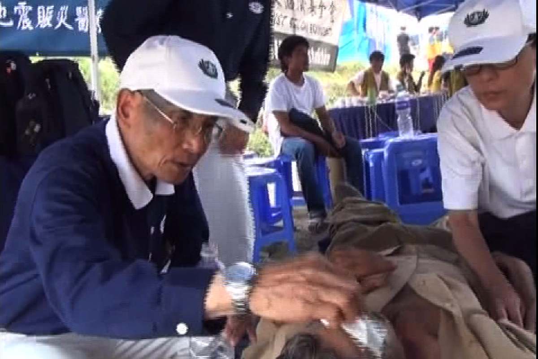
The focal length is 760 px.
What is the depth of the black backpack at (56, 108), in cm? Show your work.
Edge pixels: (36, 62), (36, 155)
Real size ≈ 20.0 cm
Apparent size = 155 - 62 = 93 px
Distance = focal length · real size / apparent size = 760 · 20.0 / 93 = 163.4 cm
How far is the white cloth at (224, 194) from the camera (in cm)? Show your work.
Edge pixels: (214, 140), (234, 262)
Real size ≈ 25.7 cm
Apparent size = √((234 - 214)² + (262 - 140)²) = 124 px
Distance = focal length · real size / apparent size = 760 · 25.7 / 124 = 157.5 cm
